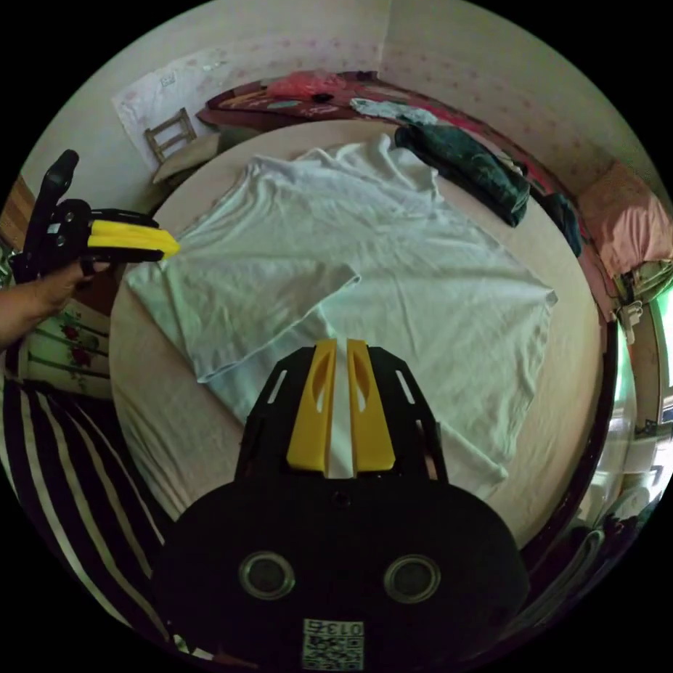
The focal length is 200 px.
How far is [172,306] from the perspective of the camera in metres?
0.17

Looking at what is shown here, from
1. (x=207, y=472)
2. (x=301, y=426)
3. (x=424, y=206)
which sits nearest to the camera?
(x=301, y=426)

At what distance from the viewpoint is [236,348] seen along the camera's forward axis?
0.540 ft

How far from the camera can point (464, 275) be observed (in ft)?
0.66

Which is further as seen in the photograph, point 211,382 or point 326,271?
point 326,271

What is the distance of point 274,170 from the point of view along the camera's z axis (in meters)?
0.22

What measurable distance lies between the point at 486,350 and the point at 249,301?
9.41 inches

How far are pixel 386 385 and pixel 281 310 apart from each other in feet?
0.41

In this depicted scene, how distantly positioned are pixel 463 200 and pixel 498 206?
0.06 metres

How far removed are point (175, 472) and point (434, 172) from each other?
1.758 ft

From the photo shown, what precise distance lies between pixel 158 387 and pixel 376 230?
28.9 centimetres

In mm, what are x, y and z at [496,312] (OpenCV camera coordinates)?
(181, -28, 189)

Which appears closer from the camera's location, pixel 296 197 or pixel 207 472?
pixel 207 472

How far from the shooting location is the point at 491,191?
217 mm

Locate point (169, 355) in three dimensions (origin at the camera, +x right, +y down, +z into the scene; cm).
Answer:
(-17.0, 1.8, 16.5)

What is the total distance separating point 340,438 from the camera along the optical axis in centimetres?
14.9

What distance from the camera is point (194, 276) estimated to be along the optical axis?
0.18m

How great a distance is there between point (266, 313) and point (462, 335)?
18.7cm

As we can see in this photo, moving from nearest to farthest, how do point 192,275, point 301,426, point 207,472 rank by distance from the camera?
point 301,426
point 207,472
point 192,275

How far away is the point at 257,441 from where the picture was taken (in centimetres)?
6.4

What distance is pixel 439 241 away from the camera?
0.697ft

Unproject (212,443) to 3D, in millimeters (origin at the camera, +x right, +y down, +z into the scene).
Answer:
(-111, 94, 147)

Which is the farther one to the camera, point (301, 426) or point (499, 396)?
point (499, 396)
